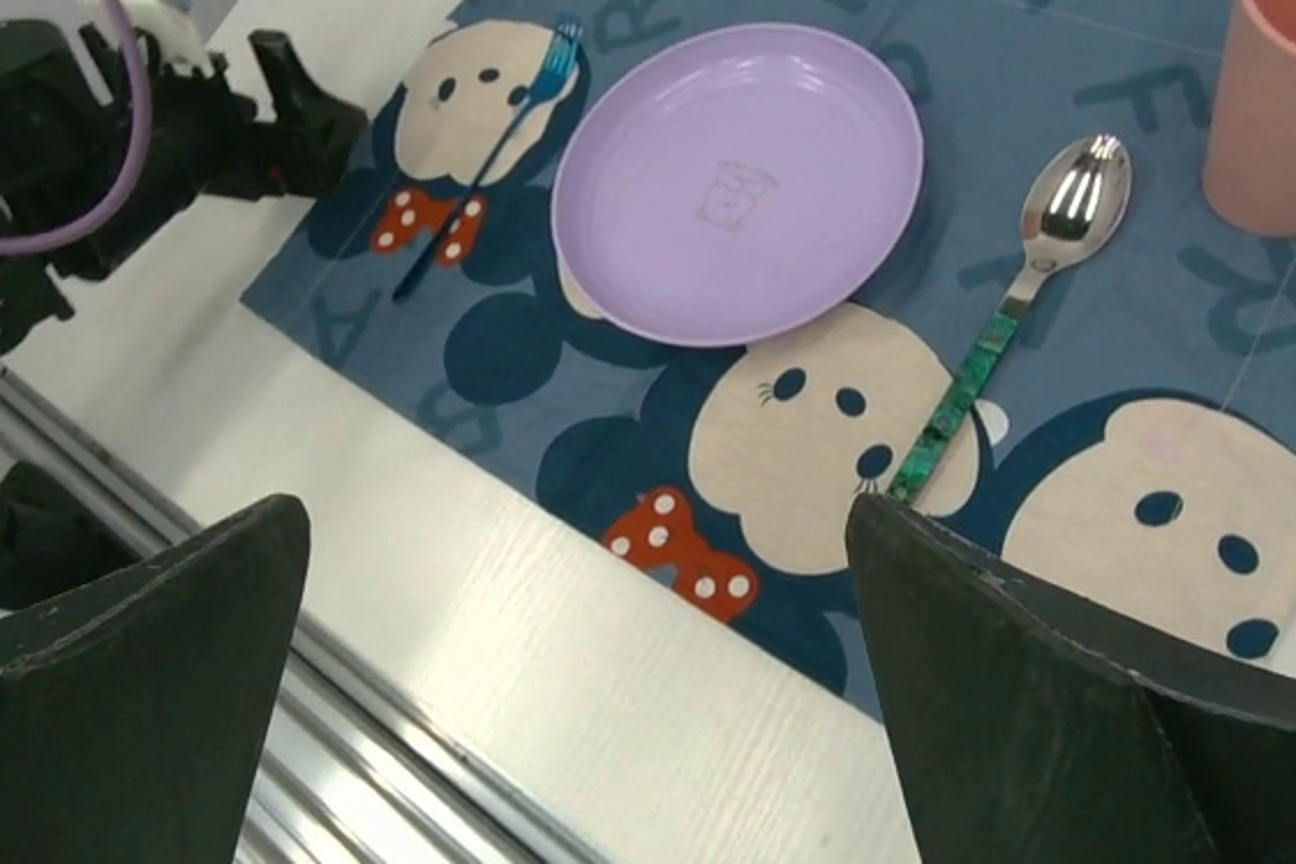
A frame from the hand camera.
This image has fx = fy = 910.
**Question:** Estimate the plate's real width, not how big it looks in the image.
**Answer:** approximately 7.7 in

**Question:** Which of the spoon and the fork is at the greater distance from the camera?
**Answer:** the fork

